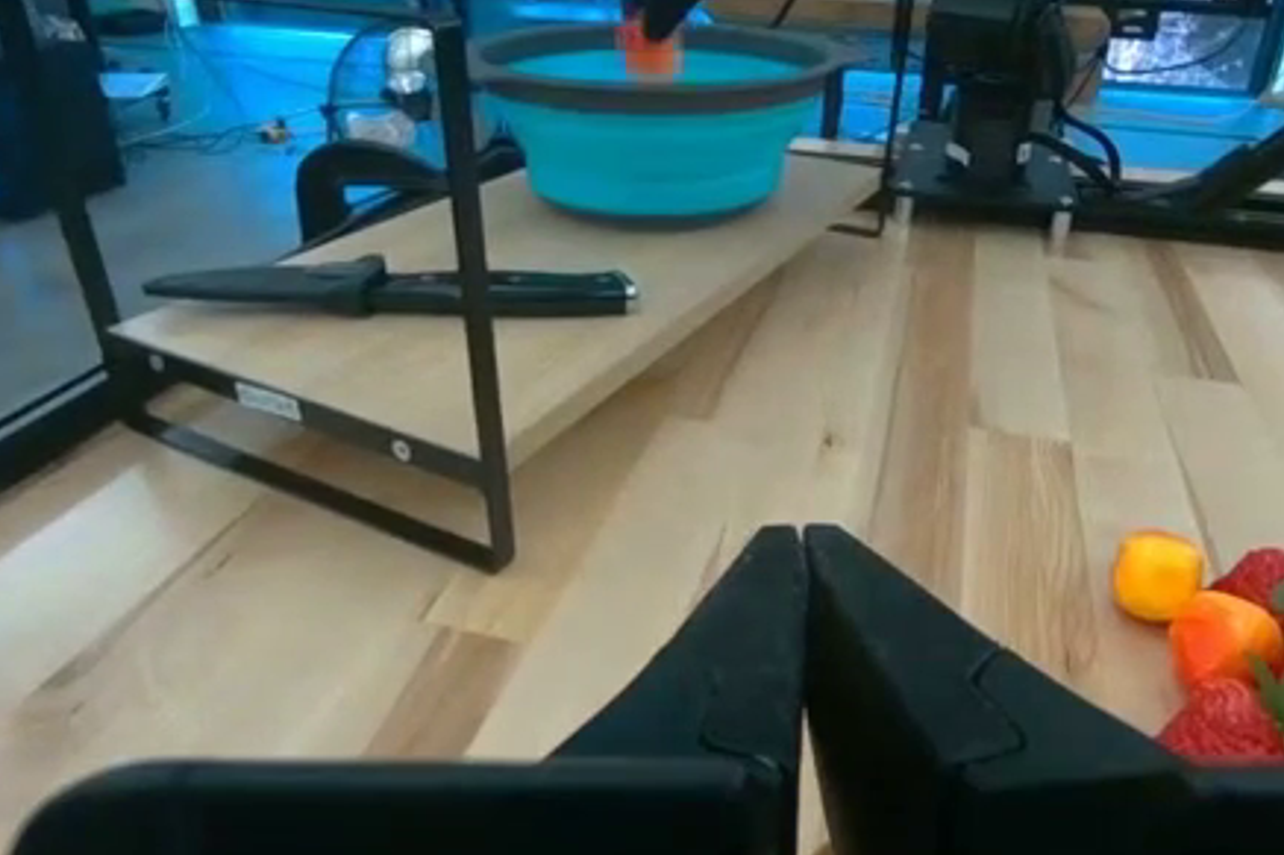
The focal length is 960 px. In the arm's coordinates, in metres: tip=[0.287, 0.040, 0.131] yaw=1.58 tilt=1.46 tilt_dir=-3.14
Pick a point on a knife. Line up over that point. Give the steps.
Knife: at (351, 289)
Going straight down, the gripper lands: below the picture
Gap right in the picture: about -0.164 m
Gap up in the picture: about 0.285 m
Picture right, in the arm's axes = (cos(yaw), sin(yaw)) = (cos(1.58), sin(1.58)) = (-0.009, 1.000)
Picture up, in the arm's axes = (-sin(yaw), cos(yaw)) = (-1.000, -0.009)
Move = gap right * picture right + gap up * picture up = -0.164 * (-0.009, 1.000) + 0.285 * (-1.000, -0.009) = (-0.284, -0.167) m
Target = tip + move = (0.287, 0.040) + (-0.284, -0.167) = (0.003, -0.127) m
Distance to move = sqrt((-0.284)^2 + (-0.167)^2) = 0.329 m
Lined up already (within 0.02 m)? 0.329 >= 0.02, so no
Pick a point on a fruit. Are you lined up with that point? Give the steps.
Fruit: at (1162, 562)
Going straight down, the gripper lands: below the picture
Gap right in the picture: about 0.134 m
Gap up in the picture: about 0.163 m
Picture right, in the arm's axes = (cos(yaw), sin(yaw)) = (cos(1.58), sin(1.58)) = (-0.009, 1.000)
Picture up, in the arm's axes = (-sin(yaw), cos(yaw)) = (-1.000, -0.009)
Move = gap right * picture right + gap up * picture up = 0.134 * (-0.009, 1.000) + 0.163 * (-1.000, -0.009) = (-0.164, 0.133) m
Target = tip + move = (0.287, 0.040) + (-0.164, 0.133) = (0.123, 0.173) m
Distance to move = sqrt((-0.164)^2 + 0.133^2) = 0.211 m
Lined up (within 0.02 m)? 0.211 >= 0.02, so no
